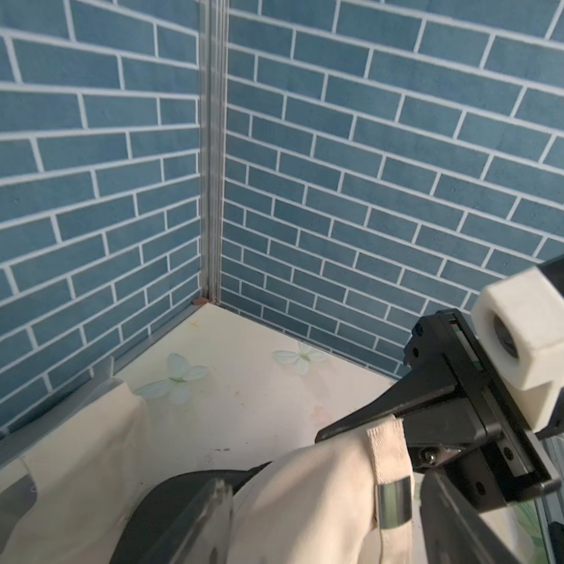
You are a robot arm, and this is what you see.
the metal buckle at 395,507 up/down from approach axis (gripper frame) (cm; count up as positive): -4.3
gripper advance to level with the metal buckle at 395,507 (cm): 1.9
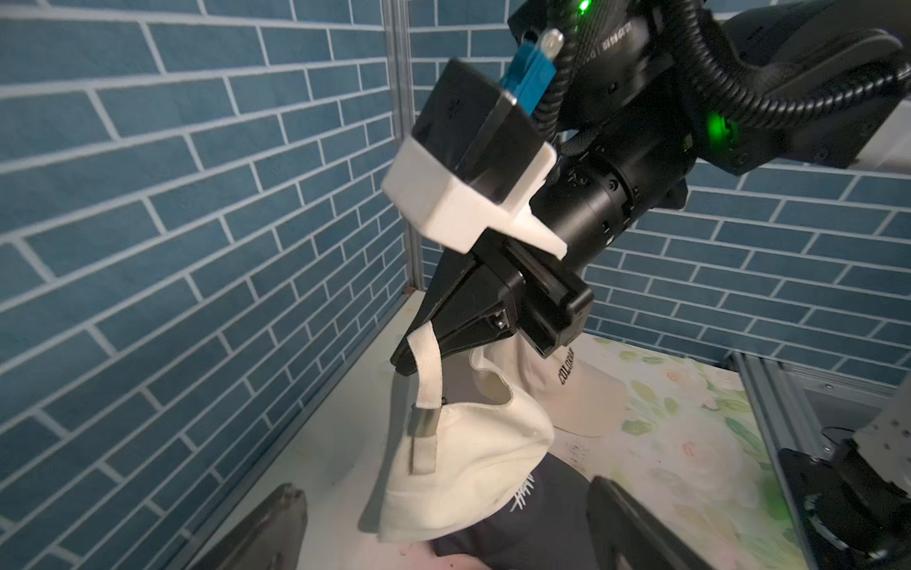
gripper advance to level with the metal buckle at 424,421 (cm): 6.8
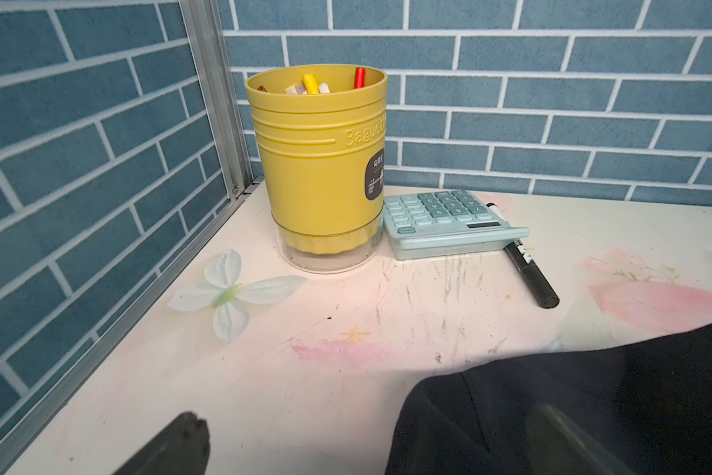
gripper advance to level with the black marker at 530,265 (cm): 19.2
